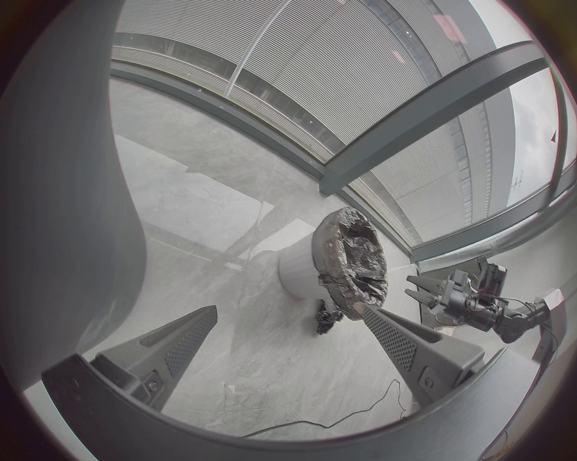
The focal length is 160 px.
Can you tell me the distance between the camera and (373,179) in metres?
0.816

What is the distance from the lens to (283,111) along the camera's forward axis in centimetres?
56.6

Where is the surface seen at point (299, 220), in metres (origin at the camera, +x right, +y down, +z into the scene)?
(0.042, -0.040, 0.607)

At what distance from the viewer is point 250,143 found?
60.5 centimetres

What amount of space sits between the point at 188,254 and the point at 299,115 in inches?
26.29

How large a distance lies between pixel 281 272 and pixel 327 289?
0.620 feet

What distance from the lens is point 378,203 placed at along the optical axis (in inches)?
38.65

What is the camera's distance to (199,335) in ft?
0.232

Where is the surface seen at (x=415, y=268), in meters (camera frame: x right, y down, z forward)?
(1.493, 0.443, 1.502)

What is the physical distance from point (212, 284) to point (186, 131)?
52.7 centimetres

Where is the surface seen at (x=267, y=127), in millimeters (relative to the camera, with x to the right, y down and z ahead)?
(-97, -471, 624)

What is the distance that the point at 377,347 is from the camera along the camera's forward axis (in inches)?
24.81

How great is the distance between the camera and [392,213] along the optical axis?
3.400ft

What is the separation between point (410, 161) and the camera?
0.657 m

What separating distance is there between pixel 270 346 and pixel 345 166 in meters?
0.732

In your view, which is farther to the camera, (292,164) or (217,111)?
(292,164)

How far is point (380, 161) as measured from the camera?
0.550m

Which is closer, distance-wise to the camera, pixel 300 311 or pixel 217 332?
pixel 217 332

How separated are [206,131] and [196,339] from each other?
66.3 centimetres

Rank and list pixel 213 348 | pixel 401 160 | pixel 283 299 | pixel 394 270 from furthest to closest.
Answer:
pixel 394 270, pixel 401 160, pixel 283 299, pixel 213 348

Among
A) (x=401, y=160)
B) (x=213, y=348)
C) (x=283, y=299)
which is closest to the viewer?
(x=213, y=348)

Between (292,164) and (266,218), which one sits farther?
(292,164)

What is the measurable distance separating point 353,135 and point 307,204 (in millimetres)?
393
